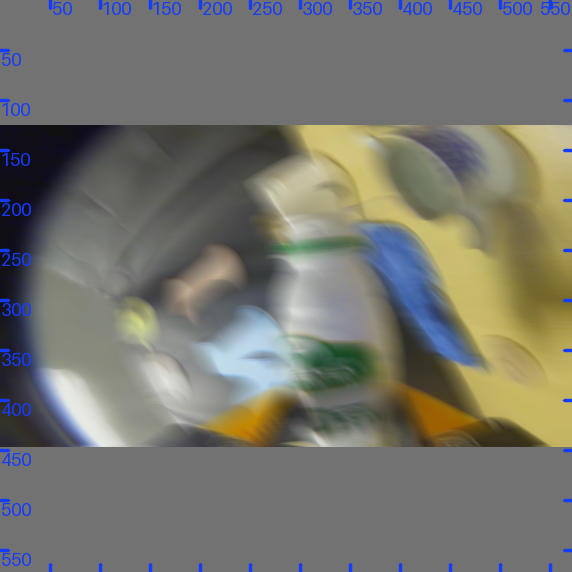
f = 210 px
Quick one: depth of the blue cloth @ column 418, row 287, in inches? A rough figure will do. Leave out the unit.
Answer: 14
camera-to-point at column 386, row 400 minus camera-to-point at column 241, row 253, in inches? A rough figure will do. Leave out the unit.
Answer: -25
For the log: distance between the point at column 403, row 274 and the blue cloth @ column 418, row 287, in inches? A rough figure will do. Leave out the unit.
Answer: 2
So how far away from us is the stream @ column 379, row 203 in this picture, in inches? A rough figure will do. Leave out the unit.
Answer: 13
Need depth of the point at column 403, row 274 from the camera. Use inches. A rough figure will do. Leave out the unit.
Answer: 15
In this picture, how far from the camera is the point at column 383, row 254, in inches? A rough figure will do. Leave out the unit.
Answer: 17
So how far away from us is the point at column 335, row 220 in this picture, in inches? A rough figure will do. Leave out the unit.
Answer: 3
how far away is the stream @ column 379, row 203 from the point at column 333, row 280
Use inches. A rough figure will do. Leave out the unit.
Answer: 13
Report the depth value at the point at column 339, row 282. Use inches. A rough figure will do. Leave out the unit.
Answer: 3
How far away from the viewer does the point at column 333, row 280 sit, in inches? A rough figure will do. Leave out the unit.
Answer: 3
